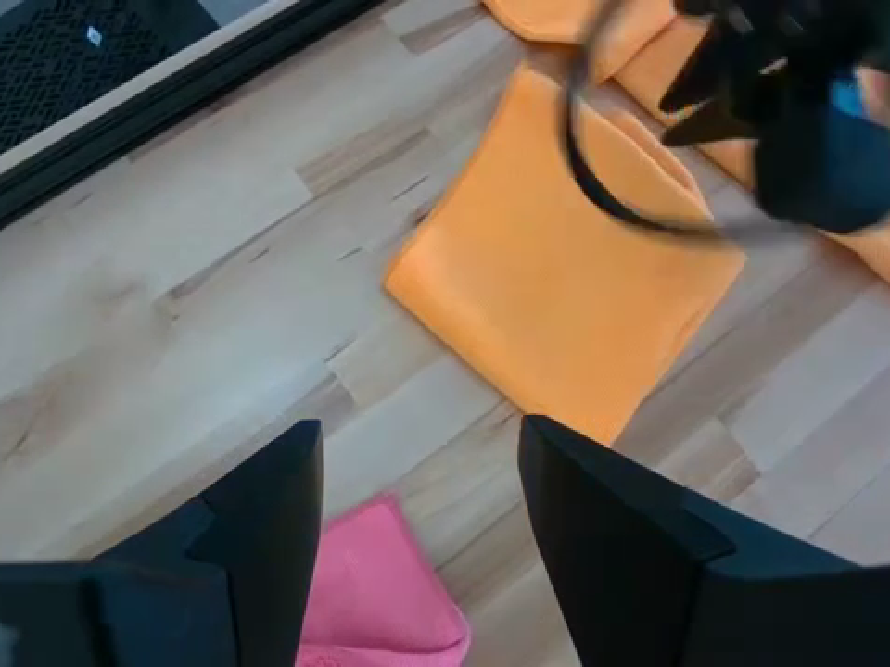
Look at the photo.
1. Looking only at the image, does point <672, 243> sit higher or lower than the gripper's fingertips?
Higher.
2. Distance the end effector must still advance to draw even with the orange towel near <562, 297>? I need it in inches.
10.3 in.
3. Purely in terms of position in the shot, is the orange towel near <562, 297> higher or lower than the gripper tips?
Higher.
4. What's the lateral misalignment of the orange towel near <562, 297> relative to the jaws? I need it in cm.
11.2 cm right.
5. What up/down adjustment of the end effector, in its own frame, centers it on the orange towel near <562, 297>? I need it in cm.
4.6 cm down.
